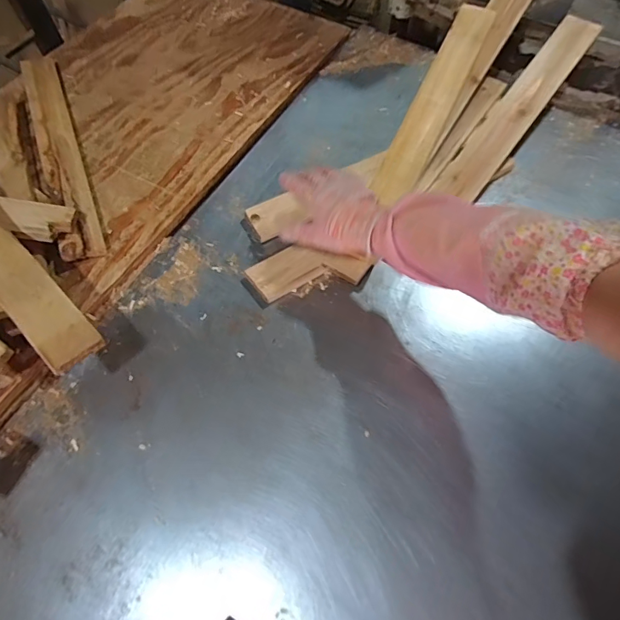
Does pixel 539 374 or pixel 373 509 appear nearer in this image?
pixel 373 509

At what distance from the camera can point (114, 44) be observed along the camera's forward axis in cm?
85.2

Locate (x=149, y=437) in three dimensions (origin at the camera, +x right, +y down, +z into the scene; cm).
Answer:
(-19.5, 15.6, 52.0)

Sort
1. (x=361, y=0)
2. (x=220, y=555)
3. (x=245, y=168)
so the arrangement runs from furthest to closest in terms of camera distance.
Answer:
(x=361, y=0)
(x=245, y=168)
(x=220, y=555)

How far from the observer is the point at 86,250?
60.7 centimetres

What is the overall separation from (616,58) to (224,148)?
649 mm

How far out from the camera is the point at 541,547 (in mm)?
474

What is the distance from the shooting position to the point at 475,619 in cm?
44.9

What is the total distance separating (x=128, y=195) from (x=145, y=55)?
364 mm

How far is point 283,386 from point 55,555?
306 mm

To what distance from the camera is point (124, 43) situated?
0.853 meters

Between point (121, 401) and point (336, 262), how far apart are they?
0.338 m

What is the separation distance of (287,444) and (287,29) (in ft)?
2.637

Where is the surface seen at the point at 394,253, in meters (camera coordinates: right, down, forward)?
(0.095, -0.063, 0.477)

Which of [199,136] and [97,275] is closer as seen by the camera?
[97,275]

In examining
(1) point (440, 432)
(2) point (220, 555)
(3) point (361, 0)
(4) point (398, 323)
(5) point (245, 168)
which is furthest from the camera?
(3) point (361, 0)

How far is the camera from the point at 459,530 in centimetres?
48.6

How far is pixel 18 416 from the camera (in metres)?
0.527

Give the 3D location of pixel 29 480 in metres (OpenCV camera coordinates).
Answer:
(-0.325, 0.197, 0.493)

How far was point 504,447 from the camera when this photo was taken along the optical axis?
1.702 feet

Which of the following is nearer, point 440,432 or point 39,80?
point 440,432

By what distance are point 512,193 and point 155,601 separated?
0.727 m

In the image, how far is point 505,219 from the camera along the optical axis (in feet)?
1.253
